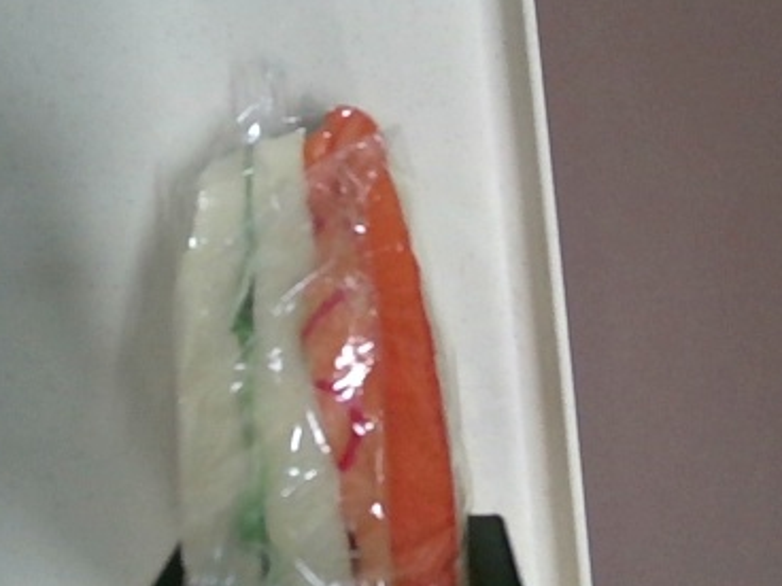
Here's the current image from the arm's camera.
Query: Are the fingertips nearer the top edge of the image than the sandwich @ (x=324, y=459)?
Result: No.
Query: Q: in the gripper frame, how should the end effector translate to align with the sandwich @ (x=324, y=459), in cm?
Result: Needs 0.4 centimeters to the left and 2.4 centimeters up to point at the sandwich @ (x=324, y=459).
